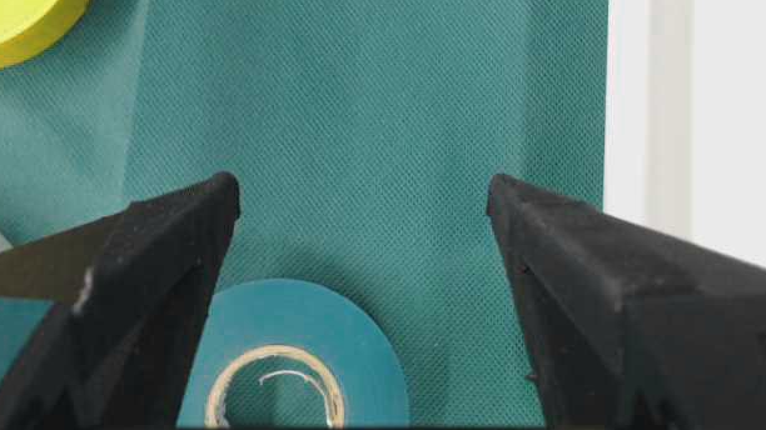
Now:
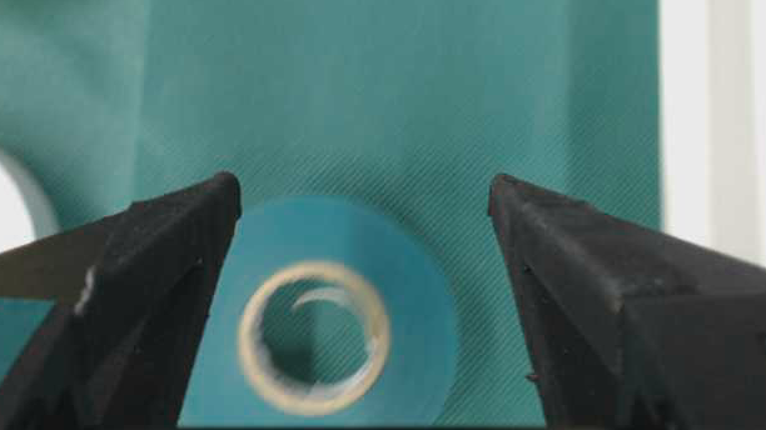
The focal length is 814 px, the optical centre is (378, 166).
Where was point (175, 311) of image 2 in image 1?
on the gripper
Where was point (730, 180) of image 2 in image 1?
hidden
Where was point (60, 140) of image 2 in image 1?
[47, 214]
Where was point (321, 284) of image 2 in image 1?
[286, 363]
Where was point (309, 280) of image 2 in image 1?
[276, 359]
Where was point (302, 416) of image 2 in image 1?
out of view
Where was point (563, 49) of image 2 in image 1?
[521, 143]
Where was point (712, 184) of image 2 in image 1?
hidden
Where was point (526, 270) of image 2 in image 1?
on the gripper
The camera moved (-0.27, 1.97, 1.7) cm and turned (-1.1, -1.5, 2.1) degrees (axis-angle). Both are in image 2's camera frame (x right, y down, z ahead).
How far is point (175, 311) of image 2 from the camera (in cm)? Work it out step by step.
In image 1: it moves with the camera, so can't triangulate
Estimated depth ≈ 12.9 cm
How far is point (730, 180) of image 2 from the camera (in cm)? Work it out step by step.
In image 1: hidden, so can't triangulate
Estimated depth ≈ 22.5 cm
